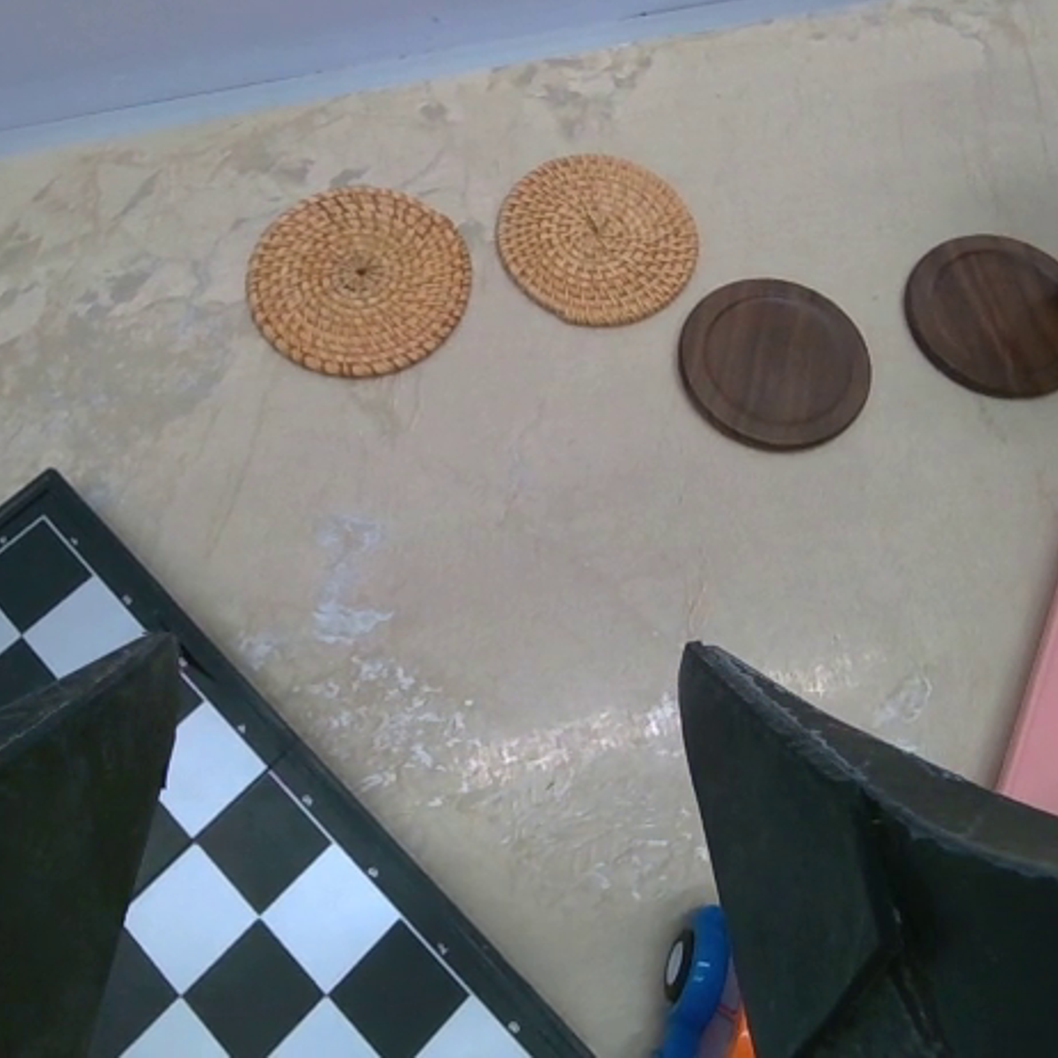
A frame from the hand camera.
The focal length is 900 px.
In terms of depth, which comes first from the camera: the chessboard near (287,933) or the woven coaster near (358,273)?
The chessboard
